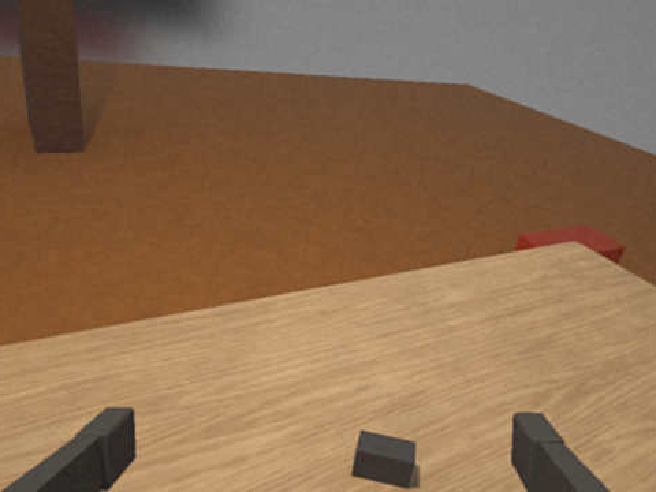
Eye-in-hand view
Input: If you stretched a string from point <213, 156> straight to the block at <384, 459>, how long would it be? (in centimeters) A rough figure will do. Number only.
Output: 255
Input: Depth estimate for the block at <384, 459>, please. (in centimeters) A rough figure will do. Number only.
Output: 33
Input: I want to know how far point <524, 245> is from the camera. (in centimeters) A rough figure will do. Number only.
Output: 160
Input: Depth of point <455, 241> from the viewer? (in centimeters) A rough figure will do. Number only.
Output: 226
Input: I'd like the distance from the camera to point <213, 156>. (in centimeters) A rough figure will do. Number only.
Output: 273
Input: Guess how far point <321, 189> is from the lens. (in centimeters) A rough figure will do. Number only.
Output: 256
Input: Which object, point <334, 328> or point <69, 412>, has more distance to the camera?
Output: point <334, 328>
